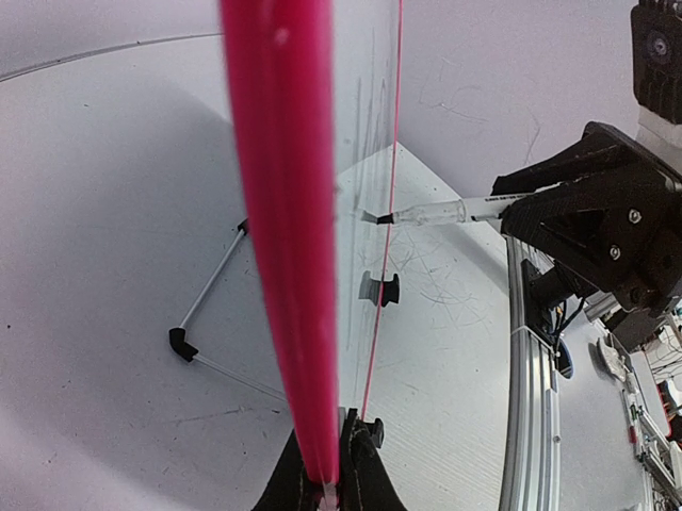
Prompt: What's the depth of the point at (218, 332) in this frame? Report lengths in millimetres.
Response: Approximately 264 mm.

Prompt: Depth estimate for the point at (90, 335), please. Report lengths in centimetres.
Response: Approximately 20 cm.

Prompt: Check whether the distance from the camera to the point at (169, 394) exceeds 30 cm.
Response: No.

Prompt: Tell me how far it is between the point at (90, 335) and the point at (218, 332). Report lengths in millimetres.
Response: Approximately 98 mm.

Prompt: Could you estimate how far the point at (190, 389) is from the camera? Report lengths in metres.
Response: Approximately 0.22 m.

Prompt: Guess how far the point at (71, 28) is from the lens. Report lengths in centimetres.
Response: Approximately 34 cm.

